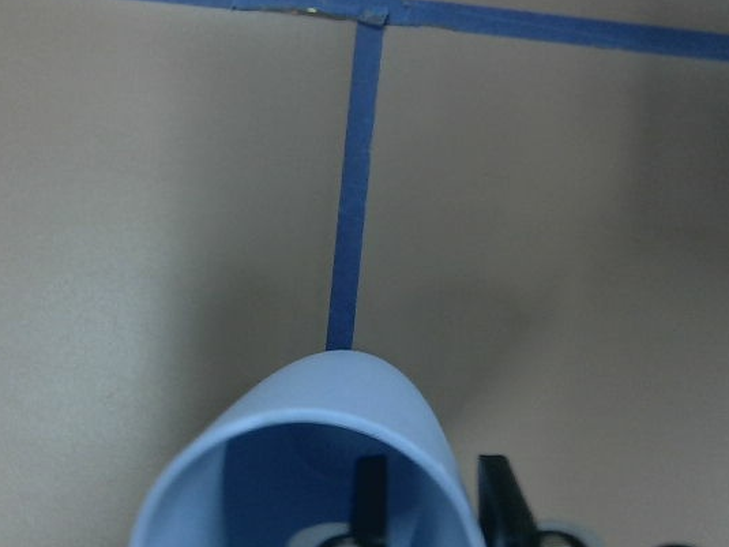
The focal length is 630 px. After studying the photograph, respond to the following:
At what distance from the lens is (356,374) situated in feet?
0.627

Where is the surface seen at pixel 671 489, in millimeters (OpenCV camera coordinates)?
(121, 85, 246)

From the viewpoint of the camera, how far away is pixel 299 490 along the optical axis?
8.57 inches

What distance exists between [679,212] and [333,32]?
0.146m

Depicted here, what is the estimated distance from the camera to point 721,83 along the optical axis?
233 mm

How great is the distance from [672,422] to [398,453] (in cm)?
11.2

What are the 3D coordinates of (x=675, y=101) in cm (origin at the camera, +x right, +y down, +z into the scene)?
(11.7, -6.4, 23.3)

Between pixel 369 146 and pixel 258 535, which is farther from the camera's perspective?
pixel 369 146

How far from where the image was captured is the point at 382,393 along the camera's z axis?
0.580 ft

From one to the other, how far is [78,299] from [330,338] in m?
0.095

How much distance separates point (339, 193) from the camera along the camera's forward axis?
23.6cm

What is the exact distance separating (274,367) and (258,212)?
5.9 centimetres

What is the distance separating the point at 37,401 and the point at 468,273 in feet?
0.557

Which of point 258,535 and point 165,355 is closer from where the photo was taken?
point 258,535

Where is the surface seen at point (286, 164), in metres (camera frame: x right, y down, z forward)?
(-0.029, -0.040, 0.235)

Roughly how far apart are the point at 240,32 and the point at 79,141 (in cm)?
7.1

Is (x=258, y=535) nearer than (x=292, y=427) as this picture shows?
Yes

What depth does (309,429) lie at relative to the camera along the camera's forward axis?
9.11 inches

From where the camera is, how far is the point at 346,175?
235 mm

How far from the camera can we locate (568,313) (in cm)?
24.0

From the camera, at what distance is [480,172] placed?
9.26 inches
